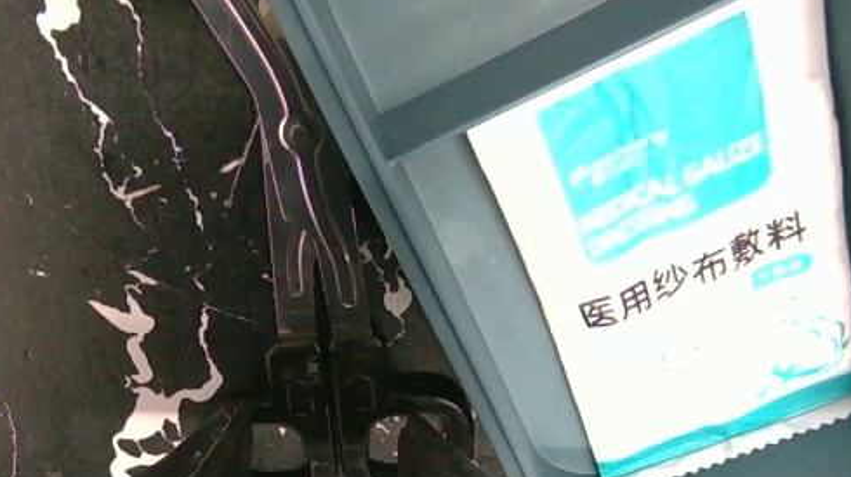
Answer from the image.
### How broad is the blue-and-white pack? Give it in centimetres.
5.6 cm.

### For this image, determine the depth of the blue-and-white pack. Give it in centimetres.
12.0 cm.

